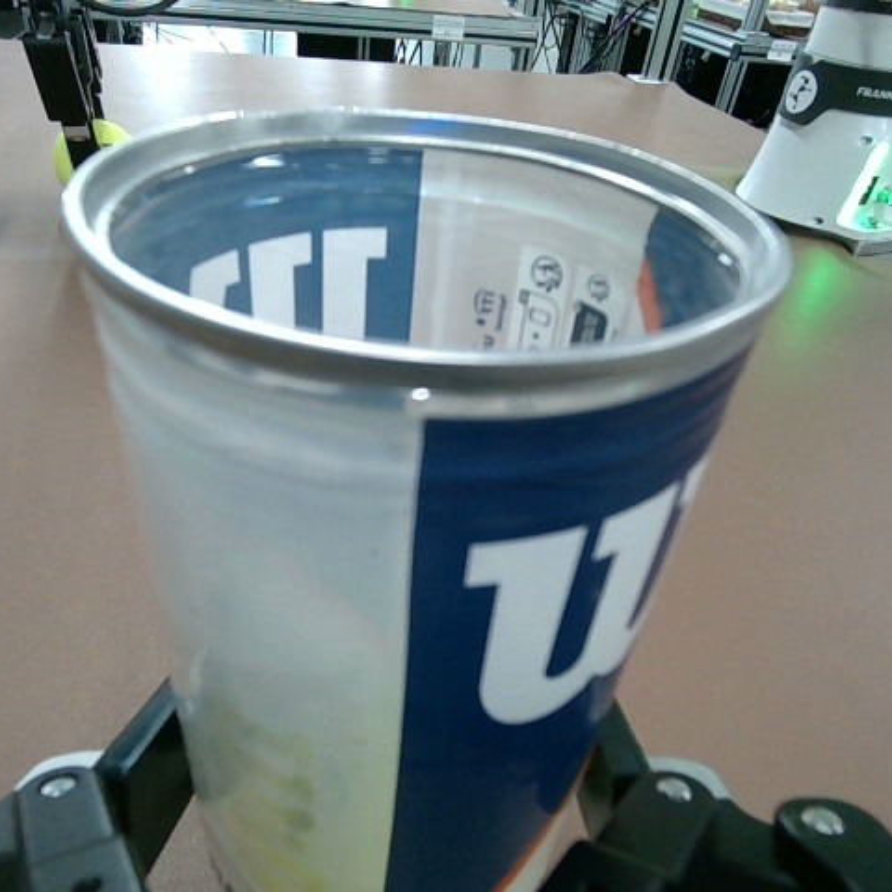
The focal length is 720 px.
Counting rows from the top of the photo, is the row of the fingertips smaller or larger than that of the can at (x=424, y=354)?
larger
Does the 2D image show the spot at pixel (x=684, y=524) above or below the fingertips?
above
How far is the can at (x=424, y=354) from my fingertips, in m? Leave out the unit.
0.120
